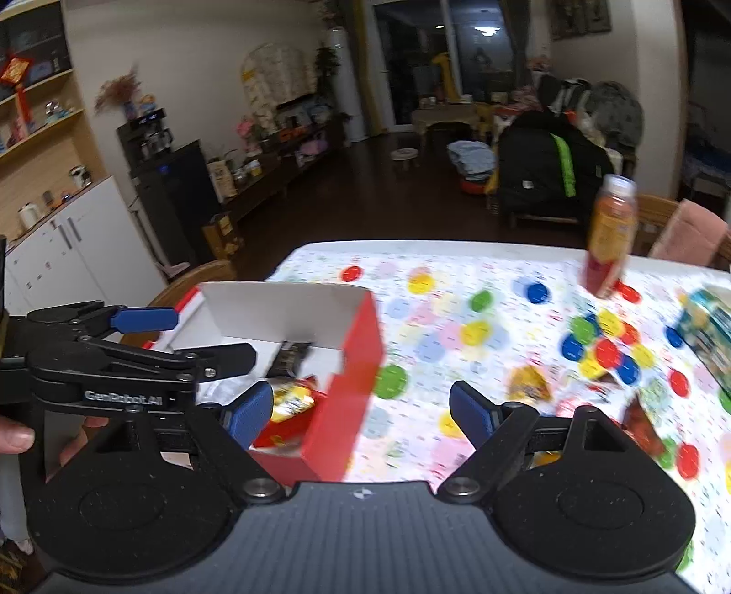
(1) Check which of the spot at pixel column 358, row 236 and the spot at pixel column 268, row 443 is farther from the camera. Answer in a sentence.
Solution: Of the spot at pixel column 358, row 236 and the spot at pixel column 268, row 443, the more distant from the viewpoint is the spot at pixel column 358, row 236.
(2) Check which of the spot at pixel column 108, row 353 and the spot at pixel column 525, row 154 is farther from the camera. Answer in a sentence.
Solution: Of the spot at pixel column 108, row 353 and the spot at pixel column 525, row 154, the more distant from the viewpoint is the spot at pixel column 525, row 154.
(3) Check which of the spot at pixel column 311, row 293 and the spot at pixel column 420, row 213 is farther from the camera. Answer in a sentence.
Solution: Of the spot at pixel column 311, row 293 and the spot at pixel column 420, row 213, the more distant from the viewpoint is the spot at pixel column 420, row 213.
